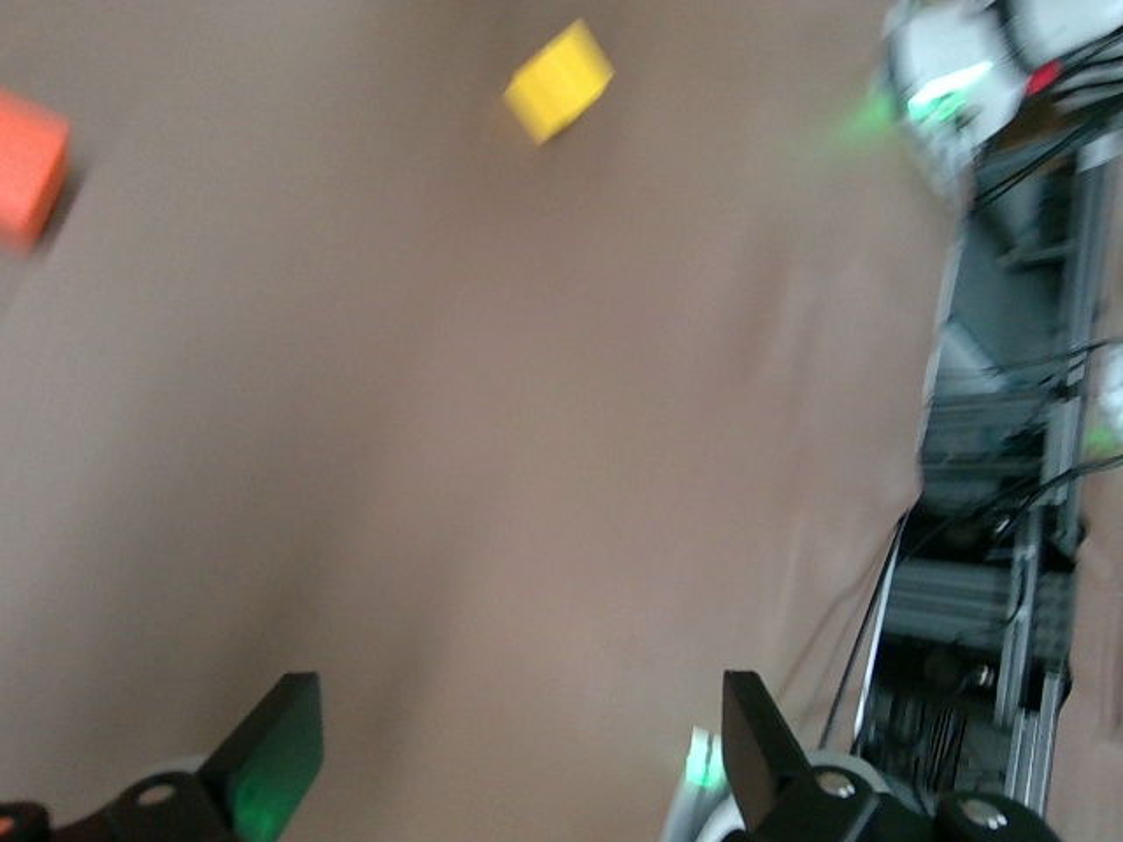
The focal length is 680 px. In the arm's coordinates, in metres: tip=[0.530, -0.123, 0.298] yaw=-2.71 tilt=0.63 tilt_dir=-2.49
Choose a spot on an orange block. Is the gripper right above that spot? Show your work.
Orange block: pixel (32, 132)
Where the gripper would land: (259, 553)
Error right in the image ~ -0.110 m
Error up in the image ~ 0.217 m
Image right, in the arm's axes = (cos(yaw), sin(yaw)) = (cos(-2.71), sin(-2.71)) = (-0.908, -0.418)
Image up, in the arm's axes = (-sin(yaw), cos(yaw)) = (0.418, -0.908)
Move = error right * image right + error up * image up = -0.110 * (-0.908, -0.418) + 0.217 * (0.418, -0.908) = (0.191, -0.151) m
New position = tip + move = (0.530, -0.123) + (0.191, -0.151) = (0.721, -0.274) m
Length of the move = sqrt(0.191**2 + (-0.151)**2) = 0.243 m
Lined up (within 0.02 m)? 0.243 >= 0.02, so no
